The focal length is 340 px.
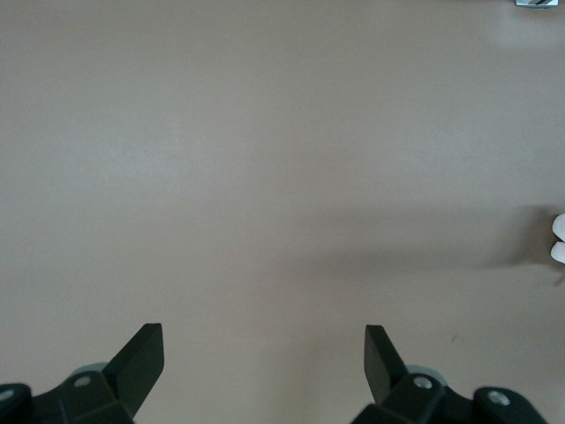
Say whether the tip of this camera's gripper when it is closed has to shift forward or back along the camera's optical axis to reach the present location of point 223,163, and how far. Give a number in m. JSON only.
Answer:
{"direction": "forward", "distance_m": 0.467}

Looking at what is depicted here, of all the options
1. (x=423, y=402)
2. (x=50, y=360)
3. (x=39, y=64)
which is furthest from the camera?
(x=50, y=360)

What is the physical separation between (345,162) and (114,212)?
1.440 ft

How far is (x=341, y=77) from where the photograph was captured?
2.063ft

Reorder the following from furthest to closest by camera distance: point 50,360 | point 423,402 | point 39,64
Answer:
point 50,360, point 39,64, point 423,402

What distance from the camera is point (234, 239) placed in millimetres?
646

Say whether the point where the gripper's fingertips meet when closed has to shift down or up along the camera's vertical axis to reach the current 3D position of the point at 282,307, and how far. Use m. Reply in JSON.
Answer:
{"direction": "down", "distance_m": 0.116}

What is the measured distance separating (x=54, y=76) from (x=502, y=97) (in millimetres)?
827

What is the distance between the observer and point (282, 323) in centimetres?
66.7

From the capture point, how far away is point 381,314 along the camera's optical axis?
67.8 centimetres

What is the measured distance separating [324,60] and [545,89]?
17.02 inches

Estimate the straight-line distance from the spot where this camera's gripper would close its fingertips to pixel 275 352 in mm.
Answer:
548

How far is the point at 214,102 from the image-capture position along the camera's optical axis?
2.033 ft

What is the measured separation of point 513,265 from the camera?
0.685 metres

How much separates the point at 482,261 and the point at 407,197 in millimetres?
204

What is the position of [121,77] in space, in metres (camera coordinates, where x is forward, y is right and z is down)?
(0.606, -0.292, -0.247)

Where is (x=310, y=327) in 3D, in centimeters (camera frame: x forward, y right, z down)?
(67.1, 4.9, 21.9)

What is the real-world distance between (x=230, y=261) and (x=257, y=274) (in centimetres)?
5.6

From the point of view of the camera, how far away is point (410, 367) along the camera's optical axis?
68.9 cm

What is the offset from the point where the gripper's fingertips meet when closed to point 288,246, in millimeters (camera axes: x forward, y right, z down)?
(489, 16, -3)

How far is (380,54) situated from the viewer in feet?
2.064

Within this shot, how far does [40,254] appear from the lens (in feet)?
2.054

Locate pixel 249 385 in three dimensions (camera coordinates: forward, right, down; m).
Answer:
(0.675, -0.071, 0.337)

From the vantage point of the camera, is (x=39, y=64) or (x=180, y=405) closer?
(x=39, y=64)

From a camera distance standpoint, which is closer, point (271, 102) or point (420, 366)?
point (271, 102)

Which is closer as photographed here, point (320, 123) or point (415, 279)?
point (320, 123)

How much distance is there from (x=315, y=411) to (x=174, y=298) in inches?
14.36
